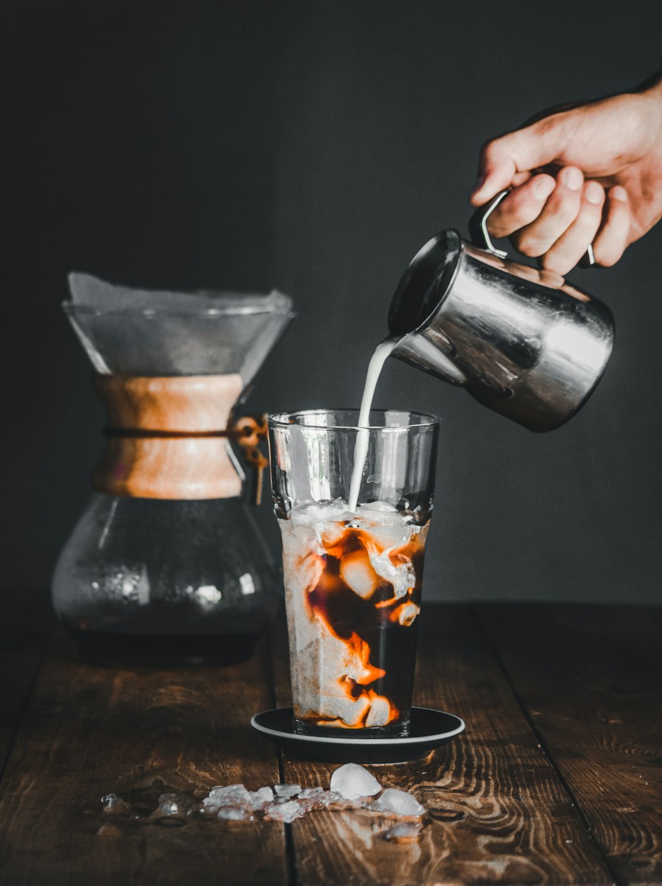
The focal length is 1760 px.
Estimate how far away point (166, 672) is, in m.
1.016
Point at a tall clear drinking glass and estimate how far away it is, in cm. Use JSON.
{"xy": [351, 560], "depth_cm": 85.4}
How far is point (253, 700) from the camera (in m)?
0.961
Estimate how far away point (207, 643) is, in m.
1.022
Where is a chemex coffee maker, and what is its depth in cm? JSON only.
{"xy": [172, 476], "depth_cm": 102.2}
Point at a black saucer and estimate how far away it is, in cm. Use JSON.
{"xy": [360, 749], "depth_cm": 82.0}
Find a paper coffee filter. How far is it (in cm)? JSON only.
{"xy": [175, 328], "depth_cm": 102.2}
